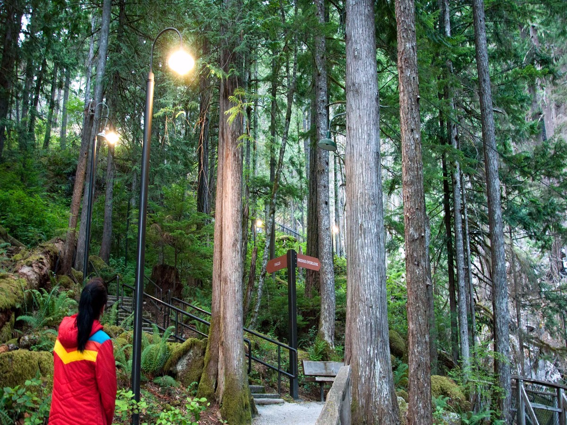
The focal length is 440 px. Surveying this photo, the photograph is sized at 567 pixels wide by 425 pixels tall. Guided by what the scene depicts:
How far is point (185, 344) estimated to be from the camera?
8258 mm

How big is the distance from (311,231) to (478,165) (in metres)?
6.83

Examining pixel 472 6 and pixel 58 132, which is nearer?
pixel 472 6

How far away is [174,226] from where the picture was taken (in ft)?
46.2

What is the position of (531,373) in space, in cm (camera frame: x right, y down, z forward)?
(992, 646, 1781)

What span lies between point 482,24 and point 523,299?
34.7 feet

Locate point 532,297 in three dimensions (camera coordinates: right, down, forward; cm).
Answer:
(1055, 360, 1886)

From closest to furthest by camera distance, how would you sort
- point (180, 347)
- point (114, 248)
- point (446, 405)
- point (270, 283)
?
point (180, 347), point (446, 405), point (270, 283), point (114, 248)

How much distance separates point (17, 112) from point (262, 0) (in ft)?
67.4

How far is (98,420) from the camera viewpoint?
325cm

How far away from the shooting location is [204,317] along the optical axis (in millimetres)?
13266

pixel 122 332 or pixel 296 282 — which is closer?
pixel 122 332

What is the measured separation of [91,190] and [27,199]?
5378 mm

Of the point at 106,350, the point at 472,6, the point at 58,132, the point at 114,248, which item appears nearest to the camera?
the point at 106,350

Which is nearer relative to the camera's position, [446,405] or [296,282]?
[446,405]

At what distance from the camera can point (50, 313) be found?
8.16 meters

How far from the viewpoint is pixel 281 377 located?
441 inches

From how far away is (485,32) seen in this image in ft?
53.7

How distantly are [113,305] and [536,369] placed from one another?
53.4ft

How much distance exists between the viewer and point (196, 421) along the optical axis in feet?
20.7

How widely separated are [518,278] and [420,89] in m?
10.9

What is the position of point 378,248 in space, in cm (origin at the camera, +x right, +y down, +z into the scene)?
(158, 60, 738)

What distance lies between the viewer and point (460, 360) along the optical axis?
13.8 metres
